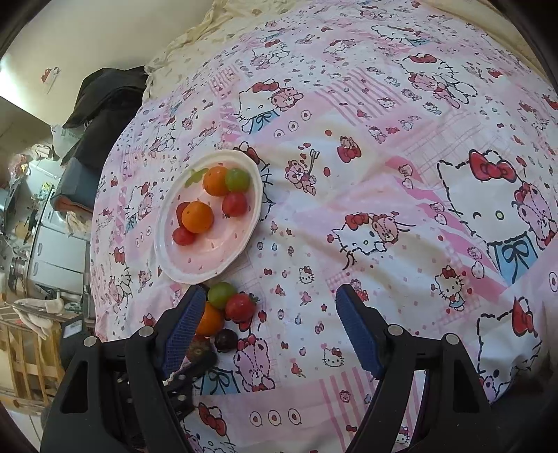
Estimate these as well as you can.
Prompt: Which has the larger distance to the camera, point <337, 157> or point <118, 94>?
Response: Point <118, 94>.

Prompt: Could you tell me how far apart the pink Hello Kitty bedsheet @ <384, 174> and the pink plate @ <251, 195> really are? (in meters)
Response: Roughly 0.158 m.

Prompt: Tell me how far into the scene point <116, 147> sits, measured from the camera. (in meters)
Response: Roughly 0.502 m.

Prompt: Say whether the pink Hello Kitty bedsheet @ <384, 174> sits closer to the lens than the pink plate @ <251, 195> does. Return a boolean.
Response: True

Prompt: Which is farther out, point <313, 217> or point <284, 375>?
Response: Point <313, 217>.

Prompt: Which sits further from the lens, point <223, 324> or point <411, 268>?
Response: Point <223, 324>.

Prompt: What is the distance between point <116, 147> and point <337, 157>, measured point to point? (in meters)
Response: Roughly 0.645 m.

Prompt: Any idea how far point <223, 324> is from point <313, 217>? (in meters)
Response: Roughly 0.156 m.

